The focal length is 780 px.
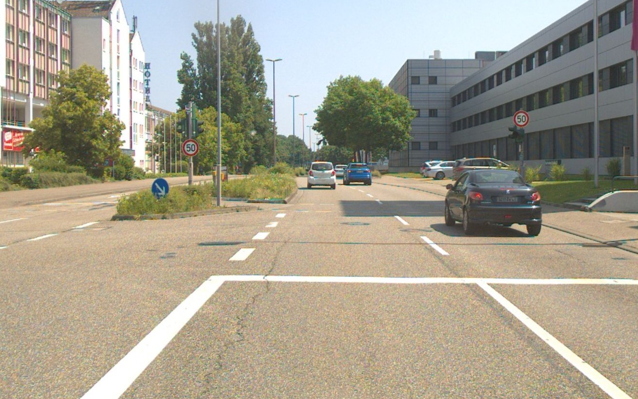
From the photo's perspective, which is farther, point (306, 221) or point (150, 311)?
point (306, 221)

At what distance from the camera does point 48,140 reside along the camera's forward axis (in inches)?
2329

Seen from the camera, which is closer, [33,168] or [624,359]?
[624,359]

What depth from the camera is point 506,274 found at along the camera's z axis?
1080cm

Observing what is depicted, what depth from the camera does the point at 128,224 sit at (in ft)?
65.5

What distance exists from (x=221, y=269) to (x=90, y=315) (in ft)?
11.3

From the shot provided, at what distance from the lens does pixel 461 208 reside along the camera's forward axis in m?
17.6

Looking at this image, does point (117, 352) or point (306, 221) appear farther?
point (306, 221)

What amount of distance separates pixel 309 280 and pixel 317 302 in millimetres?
1530

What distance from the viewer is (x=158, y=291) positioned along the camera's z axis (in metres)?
9.39

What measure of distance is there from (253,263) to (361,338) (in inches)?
199

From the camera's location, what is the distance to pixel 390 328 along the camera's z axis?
724cm

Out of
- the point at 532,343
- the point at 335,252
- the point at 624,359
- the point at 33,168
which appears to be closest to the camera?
the point at 624,359

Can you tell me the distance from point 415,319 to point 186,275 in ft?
13.2

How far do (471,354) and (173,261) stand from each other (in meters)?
6.87

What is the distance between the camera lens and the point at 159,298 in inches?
349

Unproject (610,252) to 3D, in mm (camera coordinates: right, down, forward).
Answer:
(5115, 881, 13486)

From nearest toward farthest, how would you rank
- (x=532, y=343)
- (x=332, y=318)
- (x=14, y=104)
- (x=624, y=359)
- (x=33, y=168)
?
(x=624, y=359)
(x=532, y=343)
(x=332, y=318)
(x=33, y=168)
(x=14, y=104)

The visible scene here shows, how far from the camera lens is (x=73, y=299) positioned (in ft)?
28.6

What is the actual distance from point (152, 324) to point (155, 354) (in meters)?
1.35

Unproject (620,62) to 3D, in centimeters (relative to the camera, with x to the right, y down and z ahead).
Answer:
(1818, -784, 4592)

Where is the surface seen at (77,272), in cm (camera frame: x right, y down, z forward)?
(-333, 96, 1092)

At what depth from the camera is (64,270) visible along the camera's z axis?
36.7 ft
